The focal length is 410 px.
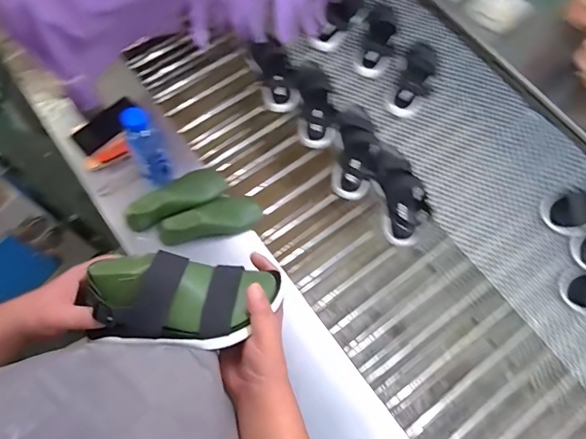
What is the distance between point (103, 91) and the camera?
992 millimetres

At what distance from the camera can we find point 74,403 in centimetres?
27.7

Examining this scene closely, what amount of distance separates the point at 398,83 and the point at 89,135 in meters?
0.730

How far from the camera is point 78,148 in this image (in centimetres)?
87.1

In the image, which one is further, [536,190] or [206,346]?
[536,190]

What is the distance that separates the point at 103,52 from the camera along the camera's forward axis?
78.3 centimetres

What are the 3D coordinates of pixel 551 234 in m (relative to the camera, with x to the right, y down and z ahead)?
(0.564, 0.033, 0.940)

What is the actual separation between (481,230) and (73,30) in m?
0.912

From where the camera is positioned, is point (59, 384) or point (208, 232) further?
point (208, 232)

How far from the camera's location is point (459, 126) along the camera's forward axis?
1.008 meters

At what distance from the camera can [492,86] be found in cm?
105.4

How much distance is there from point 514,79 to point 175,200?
0.914 meters

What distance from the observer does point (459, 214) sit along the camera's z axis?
951 mm

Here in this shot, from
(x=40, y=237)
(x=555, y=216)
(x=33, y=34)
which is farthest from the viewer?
(x=40, y=237)

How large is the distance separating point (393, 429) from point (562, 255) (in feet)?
1.739

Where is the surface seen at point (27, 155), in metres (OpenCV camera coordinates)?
(-1.082, -0.262, 1.587)

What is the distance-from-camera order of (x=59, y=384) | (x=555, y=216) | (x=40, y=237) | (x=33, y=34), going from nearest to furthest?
(x=59, y=384)
(x=33, y=34)
(x=555, y=216)
(x=40, y=237)

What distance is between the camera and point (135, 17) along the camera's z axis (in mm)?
757

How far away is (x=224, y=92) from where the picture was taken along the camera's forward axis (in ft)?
3.458

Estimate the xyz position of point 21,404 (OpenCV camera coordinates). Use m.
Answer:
(-0.167, 0.114, 0.240)

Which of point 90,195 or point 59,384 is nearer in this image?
point 59,384

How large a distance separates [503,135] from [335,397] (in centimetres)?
72.7

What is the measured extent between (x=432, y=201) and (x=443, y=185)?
0.053 m
